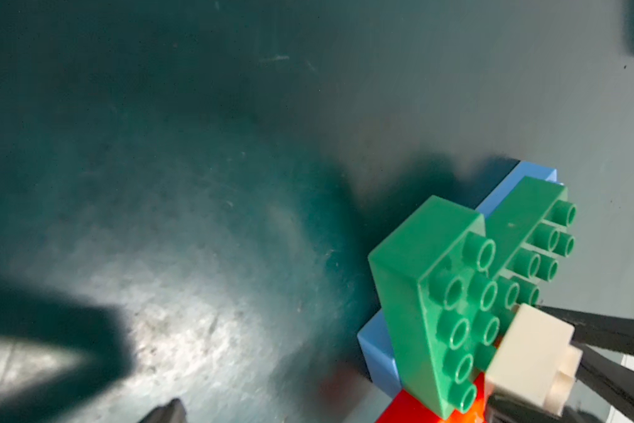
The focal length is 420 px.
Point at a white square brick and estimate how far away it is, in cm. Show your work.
Location: (531, 361)
Edge pixels: (521, 400), (555, 317)
Size in the image = √((555 − 521)² + (400 − 317)²) = 90 px
Physical size ≈ 3.0 cm
Distance from the camera = focal length × physical size / size in the image = 420 × 3.0 / 90 = 14.0 cm
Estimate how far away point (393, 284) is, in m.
0.115
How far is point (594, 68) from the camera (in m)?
0.261
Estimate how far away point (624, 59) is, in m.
0.299
